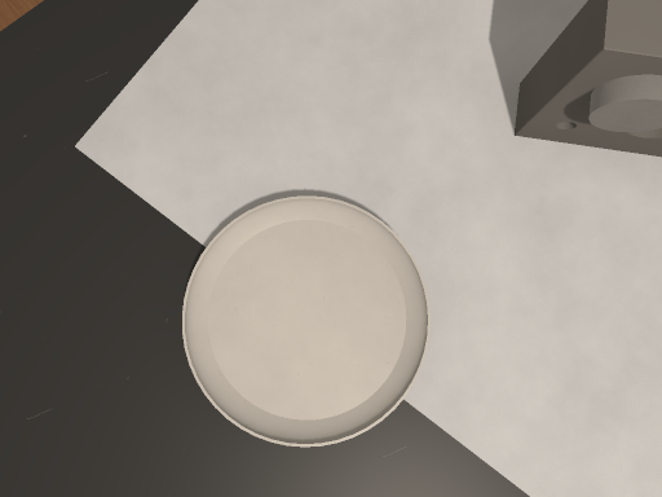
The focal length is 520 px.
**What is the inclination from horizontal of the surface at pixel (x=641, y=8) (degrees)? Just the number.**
0

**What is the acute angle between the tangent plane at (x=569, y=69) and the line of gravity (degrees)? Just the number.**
0

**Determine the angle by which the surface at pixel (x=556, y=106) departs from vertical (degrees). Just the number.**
0

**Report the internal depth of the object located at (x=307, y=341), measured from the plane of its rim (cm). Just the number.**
1.3

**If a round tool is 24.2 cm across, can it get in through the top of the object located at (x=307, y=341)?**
No

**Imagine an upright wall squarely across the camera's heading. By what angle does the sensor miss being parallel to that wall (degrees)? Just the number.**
83

